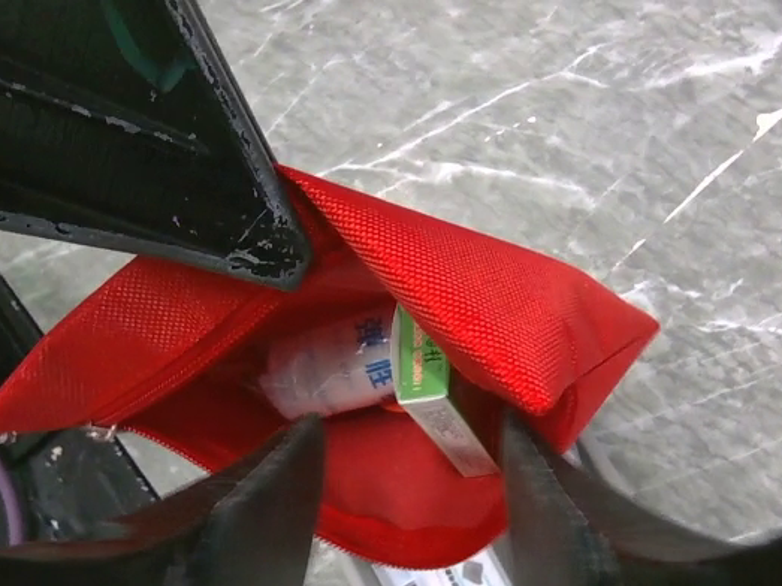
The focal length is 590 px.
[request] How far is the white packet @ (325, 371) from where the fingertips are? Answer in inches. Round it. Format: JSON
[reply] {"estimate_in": 2}
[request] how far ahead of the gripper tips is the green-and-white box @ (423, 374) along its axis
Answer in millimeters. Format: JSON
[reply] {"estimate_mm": 13}
